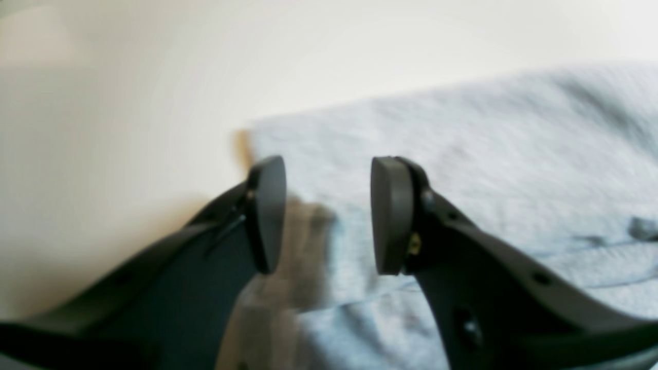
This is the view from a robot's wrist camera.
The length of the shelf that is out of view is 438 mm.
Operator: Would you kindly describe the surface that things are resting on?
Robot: They are resting on a plain, pale, smooth surface that looks like a tabletop.
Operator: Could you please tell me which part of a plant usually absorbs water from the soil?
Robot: The roots
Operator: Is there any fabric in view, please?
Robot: Yes, there is.
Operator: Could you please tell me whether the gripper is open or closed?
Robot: The gripper is open, with a gap between its two fingers.
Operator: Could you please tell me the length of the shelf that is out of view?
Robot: The shelf that is out of view is 438 mm long.
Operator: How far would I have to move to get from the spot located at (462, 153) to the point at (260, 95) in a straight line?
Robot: Roughly 132 millimetres
